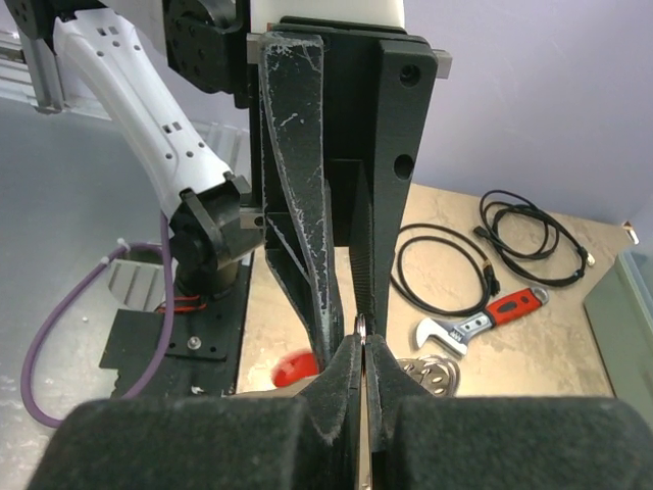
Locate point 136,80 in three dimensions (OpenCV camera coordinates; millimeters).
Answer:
(-178, -155, 434)

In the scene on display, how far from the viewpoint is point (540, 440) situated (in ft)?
0.098

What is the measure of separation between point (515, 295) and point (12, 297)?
0.613 m

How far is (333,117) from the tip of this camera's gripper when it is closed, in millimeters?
92

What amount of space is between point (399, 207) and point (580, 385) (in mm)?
547

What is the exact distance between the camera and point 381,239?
16.7 centimetres

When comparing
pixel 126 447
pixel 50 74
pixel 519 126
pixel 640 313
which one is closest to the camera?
pixel 126 447

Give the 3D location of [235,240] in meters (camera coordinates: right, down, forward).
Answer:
(-0.086, -0.004, 0.432)

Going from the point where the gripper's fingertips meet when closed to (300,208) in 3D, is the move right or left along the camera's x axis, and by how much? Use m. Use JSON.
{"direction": "left", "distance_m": 0.021}

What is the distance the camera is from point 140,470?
31mm

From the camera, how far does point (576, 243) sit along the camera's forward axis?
74.4 centimetres

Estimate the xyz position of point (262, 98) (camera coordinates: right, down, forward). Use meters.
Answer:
(-0.023, -0.053, 0.162)

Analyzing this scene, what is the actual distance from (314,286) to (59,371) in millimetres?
384

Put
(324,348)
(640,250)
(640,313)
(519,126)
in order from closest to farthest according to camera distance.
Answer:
(324,348) → (640,313) → (640,250) → (519,126)

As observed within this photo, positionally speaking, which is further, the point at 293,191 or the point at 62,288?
the point at 62,288

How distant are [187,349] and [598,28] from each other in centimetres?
67.5

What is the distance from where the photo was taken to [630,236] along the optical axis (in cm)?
82.7

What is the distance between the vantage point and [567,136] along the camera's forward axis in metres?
0.711

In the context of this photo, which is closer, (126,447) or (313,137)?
(126,447)

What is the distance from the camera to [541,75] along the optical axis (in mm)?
634

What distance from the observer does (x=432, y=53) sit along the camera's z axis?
0.518 ft

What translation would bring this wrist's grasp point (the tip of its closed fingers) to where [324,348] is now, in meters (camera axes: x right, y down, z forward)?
(-0.012, -0.001, 0.014)

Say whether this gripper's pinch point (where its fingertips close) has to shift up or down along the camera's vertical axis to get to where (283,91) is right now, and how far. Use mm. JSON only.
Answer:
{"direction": "up", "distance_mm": 91}

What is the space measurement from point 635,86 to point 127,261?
76.7 centimetres

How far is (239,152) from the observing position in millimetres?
709

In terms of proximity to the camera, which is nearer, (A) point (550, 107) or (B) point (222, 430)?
(B) point (222, 430)

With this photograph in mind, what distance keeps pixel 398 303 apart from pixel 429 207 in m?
0.217
